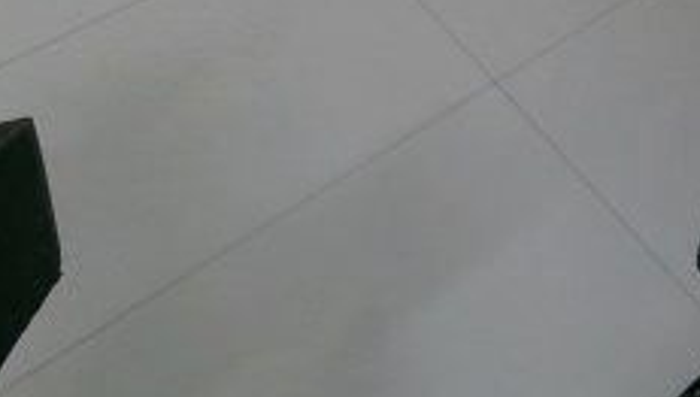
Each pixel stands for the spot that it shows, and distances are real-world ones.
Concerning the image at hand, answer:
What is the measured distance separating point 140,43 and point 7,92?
4.4 centimetres

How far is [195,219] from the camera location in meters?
0.193

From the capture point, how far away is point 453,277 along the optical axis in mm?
194

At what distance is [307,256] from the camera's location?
192 mm

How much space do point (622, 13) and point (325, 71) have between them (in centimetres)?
11.4

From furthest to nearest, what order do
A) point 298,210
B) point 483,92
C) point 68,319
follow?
1. point 483,92
2. point 298,210
3. point 68,319

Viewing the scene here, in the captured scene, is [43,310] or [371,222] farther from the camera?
[371,222]

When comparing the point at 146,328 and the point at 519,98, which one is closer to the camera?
the point at 146,328

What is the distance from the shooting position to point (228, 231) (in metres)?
0.192

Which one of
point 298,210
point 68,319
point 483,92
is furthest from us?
point 483,92

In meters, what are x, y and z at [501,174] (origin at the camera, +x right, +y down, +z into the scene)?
(0.048, -0.008, 0.210)

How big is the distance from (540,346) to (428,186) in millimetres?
58

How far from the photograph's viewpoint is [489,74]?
0.226 meters

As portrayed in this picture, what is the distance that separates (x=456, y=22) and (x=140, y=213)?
0.126 meters

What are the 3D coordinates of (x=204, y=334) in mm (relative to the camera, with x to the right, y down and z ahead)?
(-40, 37, 179)

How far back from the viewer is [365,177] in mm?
204

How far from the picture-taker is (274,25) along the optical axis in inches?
8.85

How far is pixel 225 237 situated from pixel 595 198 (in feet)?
0.381

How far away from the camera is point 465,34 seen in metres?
0.232

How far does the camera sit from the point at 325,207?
7.83 inches

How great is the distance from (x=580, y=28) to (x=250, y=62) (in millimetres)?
119

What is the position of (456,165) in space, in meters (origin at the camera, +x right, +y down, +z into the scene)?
(0.033, -0.011, 0.210)
